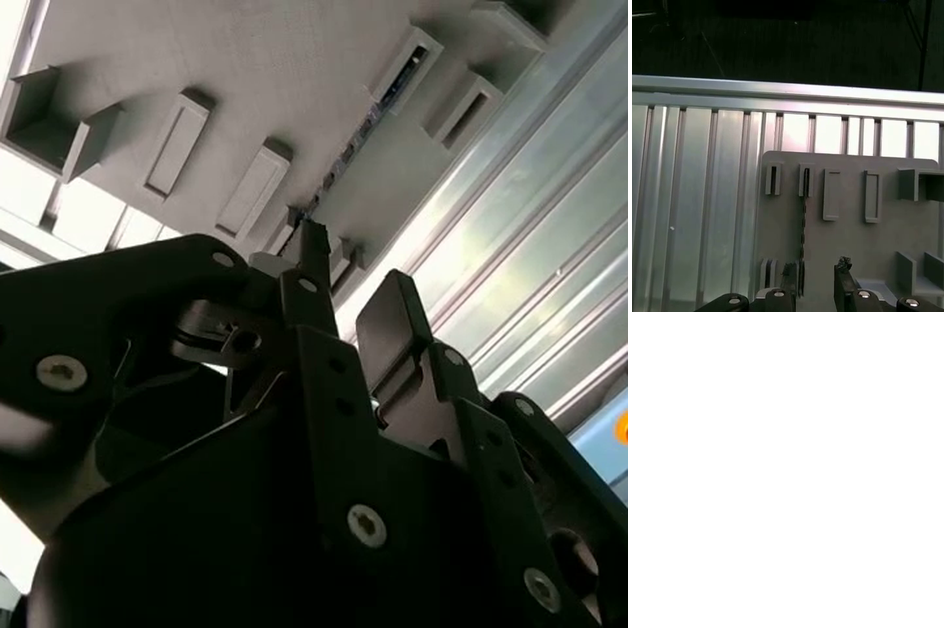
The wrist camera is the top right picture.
Query: Please compare the spot at x=861, y=68 and the table at pixel x=684, y=214 and say which is nearer to the camera.
Result: the table at pixel x=684, y=214
Query: Please compare the grey holder at pixel x=846, y=246 and the spot at x=722, y=73 and say which is nearer to the camera.
Result: the grey holder at pixel x=846, y=246
Query: What depth would a depth sensor at the camera report for the spot at x=714, y=249? (in inches)
Result: 12 in
Query: Find the real distance, not the image one, between the grey holder at pixel x=846, y=246 and the table at pixel x=684, y=214. (in inches)
Result: 8 in
